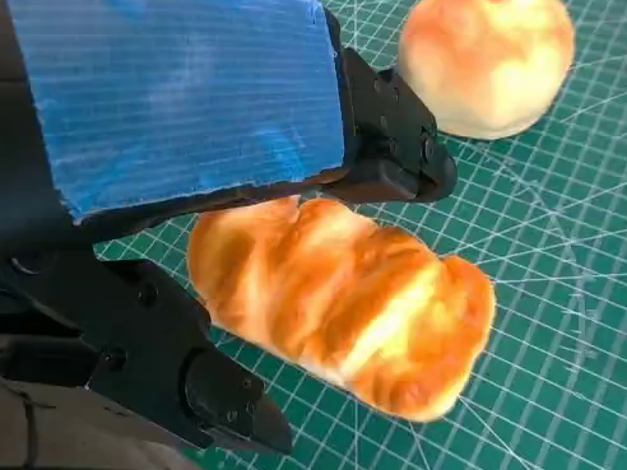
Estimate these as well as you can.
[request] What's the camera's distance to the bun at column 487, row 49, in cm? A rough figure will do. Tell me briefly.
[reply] Around 20 centimetres.
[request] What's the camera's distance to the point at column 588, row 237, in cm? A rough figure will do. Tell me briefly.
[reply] Around 19 centimetres.
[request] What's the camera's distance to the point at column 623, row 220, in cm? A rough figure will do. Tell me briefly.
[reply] Around 20 centimetres.
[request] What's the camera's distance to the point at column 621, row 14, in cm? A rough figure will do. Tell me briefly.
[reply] Around 25 centimetres.
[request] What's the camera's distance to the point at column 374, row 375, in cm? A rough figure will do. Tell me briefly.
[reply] Around 15 centimetres.
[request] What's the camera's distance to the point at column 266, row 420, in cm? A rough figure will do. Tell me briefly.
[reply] Around 10 centimetres.
